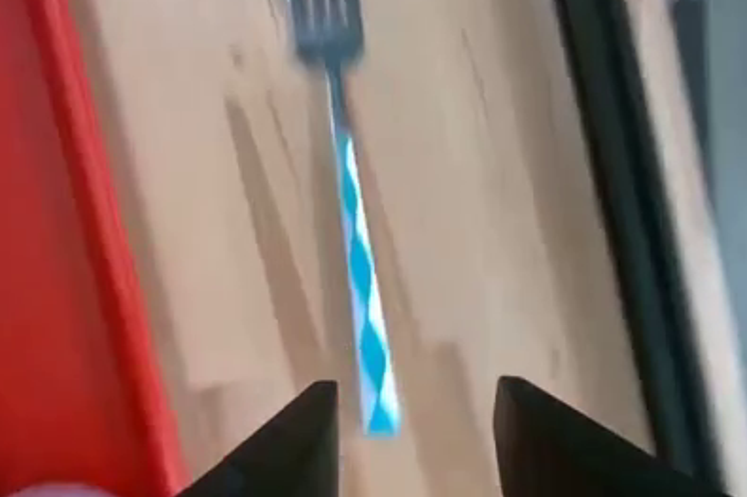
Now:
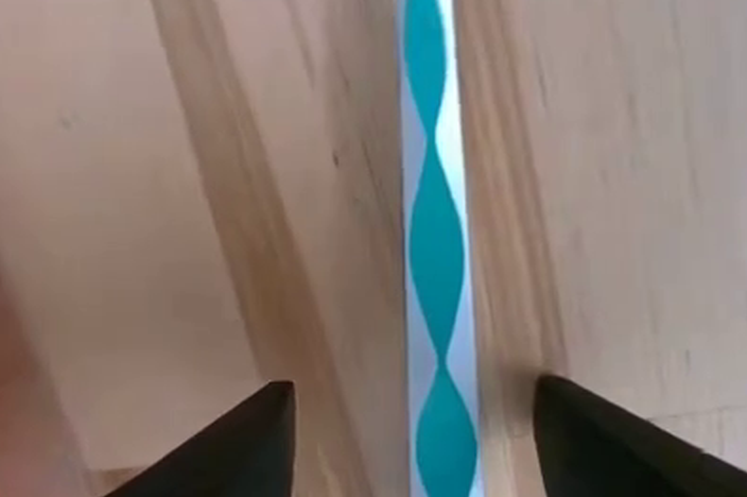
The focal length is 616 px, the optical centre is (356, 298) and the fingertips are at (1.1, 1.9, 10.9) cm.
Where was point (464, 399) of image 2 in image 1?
[379, 335]
